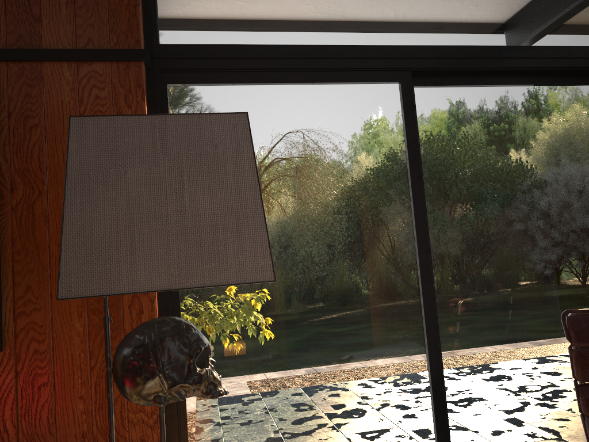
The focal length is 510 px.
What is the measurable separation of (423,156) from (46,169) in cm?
151

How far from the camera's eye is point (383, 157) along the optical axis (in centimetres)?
215

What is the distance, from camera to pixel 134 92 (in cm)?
191

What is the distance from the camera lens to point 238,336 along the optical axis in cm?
196

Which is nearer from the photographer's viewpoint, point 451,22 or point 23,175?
point 23,175

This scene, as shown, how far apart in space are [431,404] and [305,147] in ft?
3.84

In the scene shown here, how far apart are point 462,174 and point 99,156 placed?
1.82 metres

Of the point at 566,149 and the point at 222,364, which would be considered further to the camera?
the point at 566,149

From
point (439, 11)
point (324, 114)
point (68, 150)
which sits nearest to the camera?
point (68, 150)

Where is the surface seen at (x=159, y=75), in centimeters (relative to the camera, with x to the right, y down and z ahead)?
(-53, -57, 200)

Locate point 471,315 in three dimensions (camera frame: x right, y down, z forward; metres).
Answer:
(0.76, 0.41, 2.20)

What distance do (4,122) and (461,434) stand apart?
7.06 ft

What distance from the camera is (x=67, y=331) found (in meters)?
1.78

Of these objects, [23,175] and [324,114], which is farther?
[324,114]

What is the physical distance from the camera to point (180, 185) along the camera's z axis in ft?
2.57

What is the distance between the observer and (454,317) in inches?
86.0

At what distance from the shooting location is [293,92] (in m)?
2.11

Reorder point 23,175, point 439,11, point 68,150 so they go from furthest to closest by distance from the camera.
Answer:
point 439,11 → point 23,175 → point 68,150

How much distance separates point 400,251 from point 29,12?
66.5 inches

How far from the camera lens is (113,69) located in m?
1.90

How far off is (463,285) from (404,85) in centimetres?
90

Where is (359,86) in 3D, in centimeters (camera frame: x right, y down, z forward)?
(28, -57, 217)

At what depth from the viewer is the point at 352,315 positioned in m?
2.06
